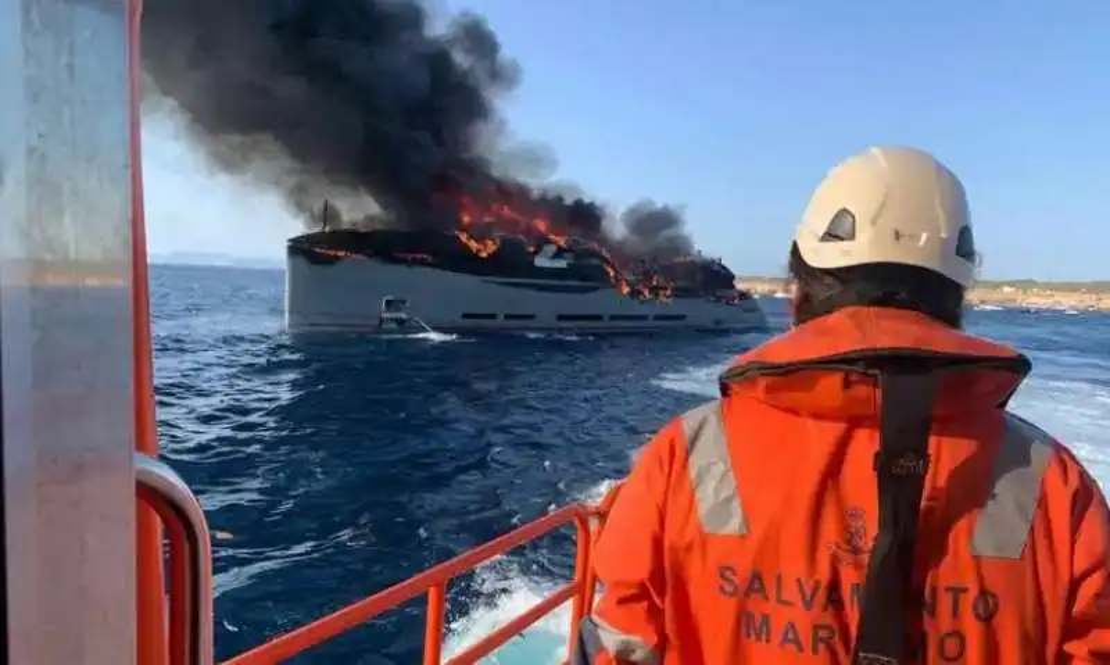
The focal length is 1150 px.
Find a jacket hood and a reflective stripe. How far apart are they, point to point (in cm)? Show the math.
Jacket hood: pixel (859, 363), depth: about 139.1 cm
Reflective stripe: pixel (1013, 490), depth: about 143.5 cm
Offset in the image plane: about 26.1 cm
Depth offset = 143.5 - 139.1 = 4.4 cm
Total distance = sqrt(offset in the image plane^2 + depth offset^2) = sqrt(26.1^2 + 4.4^2) = 26.5 cm
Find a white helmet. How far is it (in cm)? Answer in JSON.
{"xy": [890, 215], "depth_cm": 152.4}
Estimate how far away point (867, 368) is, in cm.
139.1
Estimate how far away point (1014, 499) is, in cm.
143.4
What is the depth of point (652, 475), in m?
1.54
